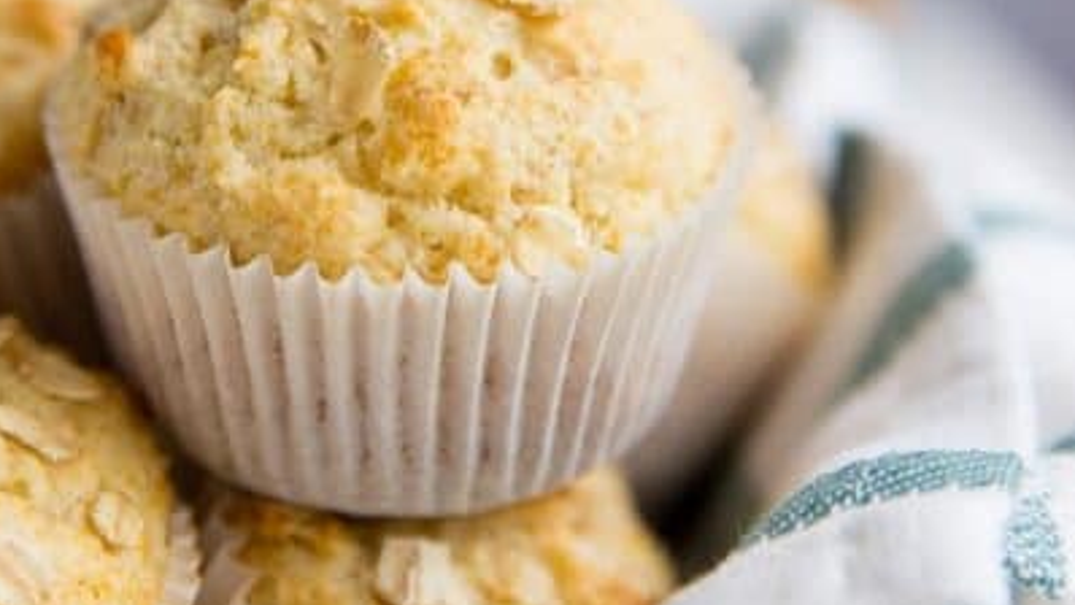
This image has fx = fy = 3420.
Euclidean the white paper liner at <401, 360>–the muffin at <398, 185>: 2 centimeters
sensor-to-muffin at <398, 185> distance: 34 centimeters
